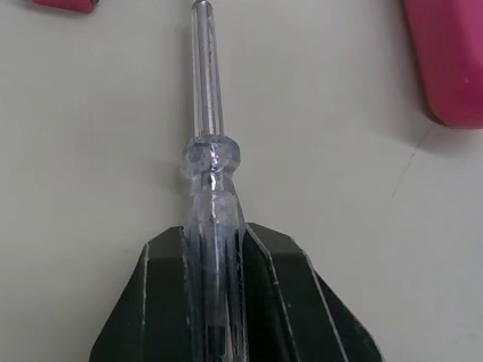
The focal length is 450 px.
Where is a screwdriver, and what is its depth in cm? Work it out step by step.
Position in the image: (216, 225)
Endpoints: (187, 220), (242, 216)
Apparent size = sqrt((242 - 187)^2 + (220 - 216)^2) = 55 px
Physical size: about 1.2 cm
Depth = focal length * physical size / apparent size = 450 * 1.2 / 55 = 9.8 cm
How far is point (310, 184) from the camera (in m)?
0.11
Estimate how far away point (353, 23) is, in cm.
12.5
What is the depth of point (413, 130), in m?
0.12
